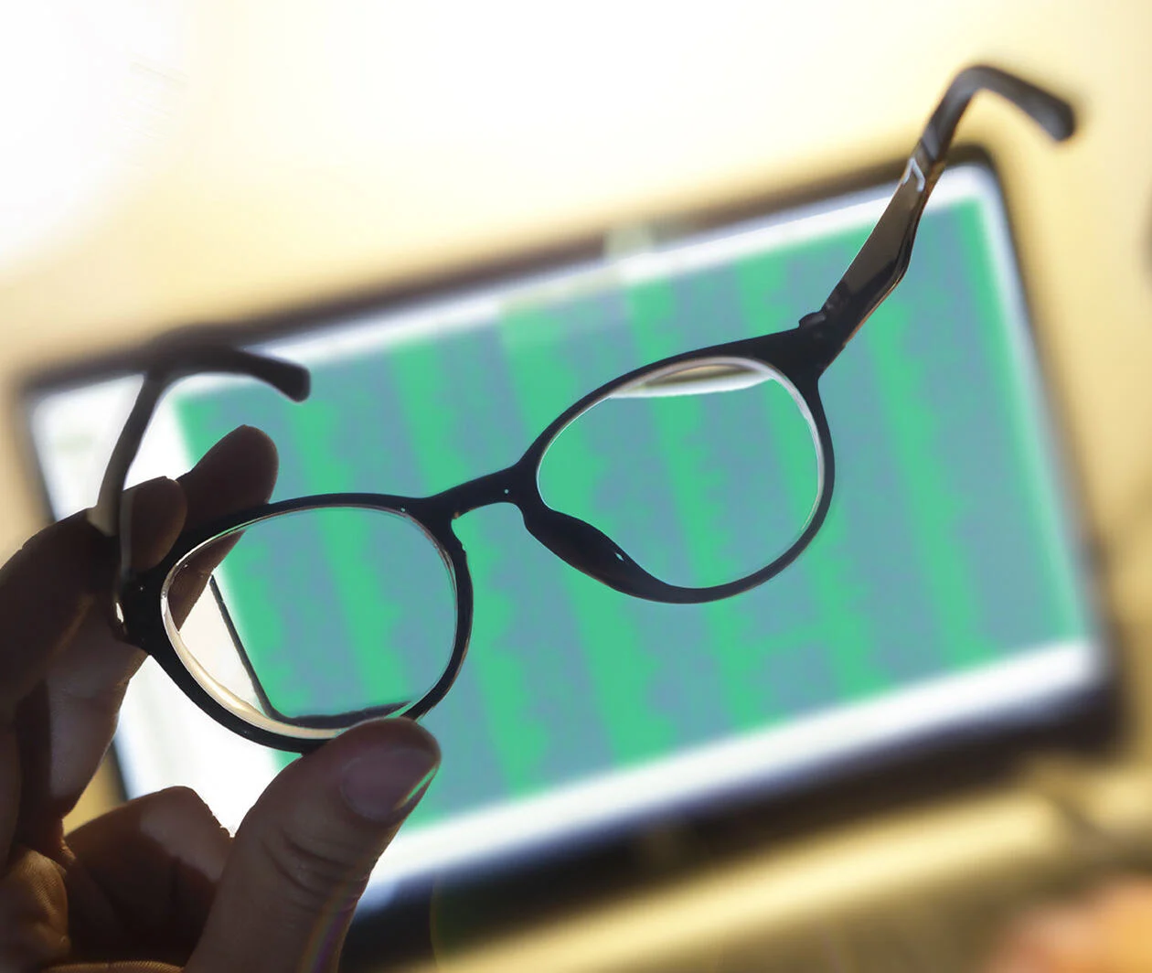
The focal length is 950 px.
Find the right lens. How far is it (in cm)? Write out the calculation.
Position in the image: (314, 618)
Edge pixels: (167, 627), (455, 609)
Span in pixels = sqrt((455 - 167)^2 + (627 - 609)^2) = 289 px
Real span: about 5.6 cm
Depth = focal length * real span / span in pixels = 950 * 5.6 / 289 = 18.4 cm
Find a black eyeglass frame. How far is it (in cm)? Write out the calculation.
Position in the image: (517, 481)
Edge pixels: (116, 626), (1071, 128)
Span in pixels = sqrt((1071 - 116)^2 + (626 - 128)^2) = 1077 px
Real span: about 17.3 cm
Depth = focal length * real span / span in pixels = 950 * 17.3 / 1077 = 15.3 cm
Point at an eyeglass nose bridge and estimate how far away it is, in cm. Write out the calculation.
Position in the image: (485, 492)
Edge pixels: (426, 507), (531, 480)
Span in pixels = sqrt((531 - 426)^2 + (507 - 480)^2) = 108 px
Real span: about 1.8 cm
Depth = focal length * real span / span in pixels = 950 * 1.8 / 108 = 15.8 cm
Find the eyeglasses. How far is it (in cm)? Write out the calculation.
Position in the image: (428, 544)
Edge pixels: (158, 662), (1071, 129)
Span in pixels = sqrt((1071 - 158)^2 + (662 - 129)^2) = 1057 px
Real span: about 19.1 cm
Depth = focal length * real span / span in pixels = 950 * 19.1 / 1057 = 17.2 cm
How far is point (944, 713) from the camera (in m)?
0.20
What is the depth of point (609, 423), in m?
0.19
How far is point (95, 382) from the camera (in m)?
0.18
